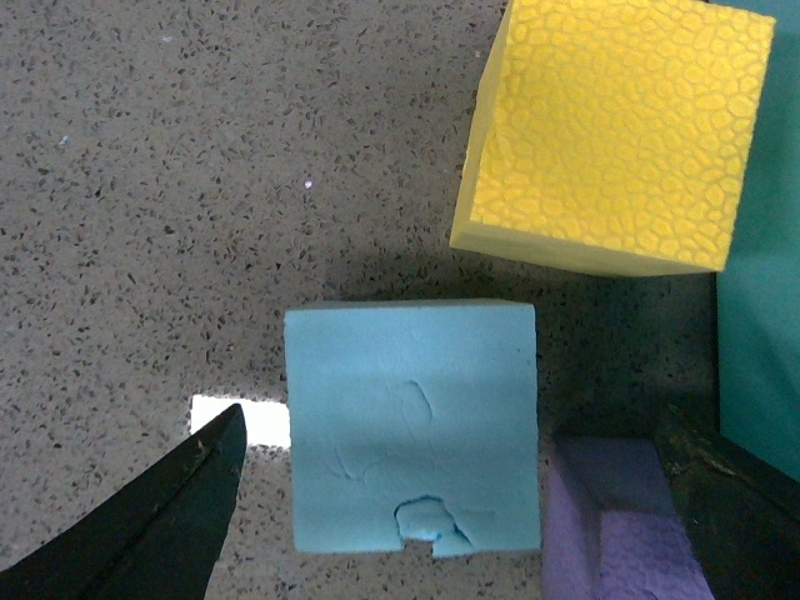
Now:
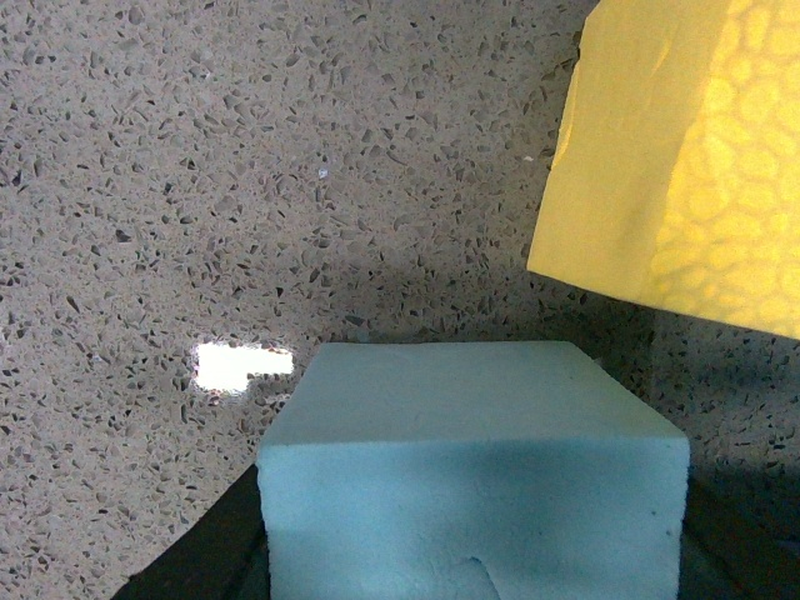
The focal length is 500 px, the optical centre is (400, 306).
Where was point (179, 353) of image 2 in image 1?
[206, 312]
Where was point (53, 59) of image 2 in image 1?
[128, 113]
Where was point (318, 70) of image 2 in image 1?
[304, 117]
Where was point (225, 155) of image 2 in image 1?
[242, 174]
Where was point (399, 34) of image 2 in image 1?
[358, 94]
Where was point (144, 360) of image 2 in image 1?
[180, 318]
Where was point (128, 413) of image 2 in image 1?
[167, 357]
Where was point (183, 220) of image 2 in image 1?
[211, 218]
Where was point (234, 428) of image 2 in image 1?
[244, 366]
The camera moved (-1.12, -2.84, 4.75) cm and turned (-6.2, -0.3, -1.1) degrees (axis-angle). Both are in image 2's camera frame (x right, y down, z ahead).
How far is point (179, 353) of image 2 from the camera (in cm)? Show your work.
In image 1: (206, 312)
Lens distortion: small
Without the rotation = (206, 312) rotated by (6.2, 0.3, 1.1) degrees = (208, 254)
Disparity in y = 254 - 353 = -99 px
Pixels from centre = 254 - 306 = -52 px
Depth = (focal length * move down - pixels from centre * move ahead) / disparity = (500 * (-2.84) - (-52) * 4.75) / (-99) = (-1420 - (-247)) / (-99) = -1173 / (-99) = 11.8 cm
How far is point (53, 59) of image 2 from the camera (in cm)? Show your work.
In image 1: (128, 113)
Lens distortion: small
Without the rotation = (128, 113) rotated by (6.2, 0.3, 1.1) degrees = (122, 43)
Disparity in x = 122 - 53 = 69 px
Pixels from centre = 122 - 400 = -278 px
Depth = (focal length * move right - pixels from centre * move ahead) / disparity = (500 * (-1.12) - (-278) * 4.75) / 69 = (-560 - (-1320.5)) / 69 = 760.5 / 69 = 11.0 cm
